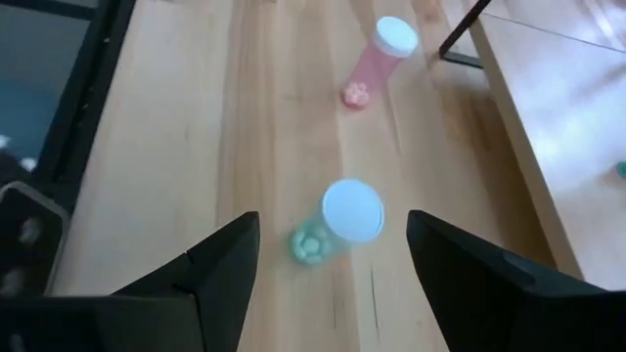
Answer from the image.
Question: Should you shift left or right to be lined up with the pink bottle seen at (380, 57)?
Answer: Right

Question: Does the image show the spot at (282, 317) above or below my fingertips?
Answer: Below

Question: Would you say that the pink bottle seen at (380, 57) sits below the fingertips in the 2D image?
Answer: No

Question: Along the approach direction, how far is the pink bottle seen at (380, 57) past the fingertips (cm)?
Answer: 9.9 centimeters

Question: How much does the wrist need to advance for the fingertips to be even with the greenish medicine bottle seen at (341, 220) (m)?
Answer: 0.009 meters

